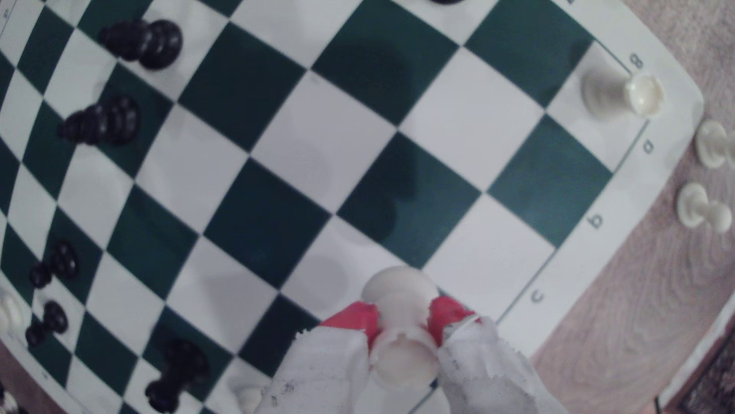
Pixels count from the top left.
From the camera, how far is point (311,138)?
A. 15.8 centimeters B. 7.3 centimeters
A
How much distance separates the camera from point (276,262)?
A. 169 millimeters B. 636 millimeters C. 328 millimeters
A
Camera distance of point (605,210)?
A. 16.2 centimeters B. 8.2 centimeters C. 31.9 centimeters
A
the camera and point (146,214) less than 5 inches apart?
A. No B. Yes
A
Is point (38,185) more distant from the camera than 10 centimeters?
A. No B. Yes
B
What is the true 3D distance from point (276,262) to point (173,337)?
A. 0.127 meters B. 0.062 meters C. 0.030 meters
B
